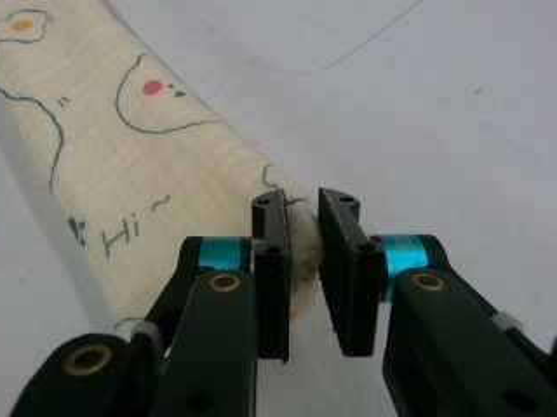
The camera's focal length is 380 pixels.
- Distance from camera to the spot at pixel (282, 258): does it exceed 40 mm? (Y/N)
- Y
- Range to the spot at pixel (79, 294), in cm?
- 14.1 cm
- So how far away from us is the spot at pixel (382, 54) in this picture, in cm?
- 17.5 cm
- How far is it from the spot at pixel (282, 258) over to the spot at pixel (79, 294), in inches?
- 4.1 in
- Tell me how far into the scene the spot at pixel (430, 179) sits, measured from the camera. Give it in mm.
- 144 mm
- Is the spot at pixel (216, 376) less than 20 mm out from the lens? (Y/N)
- N
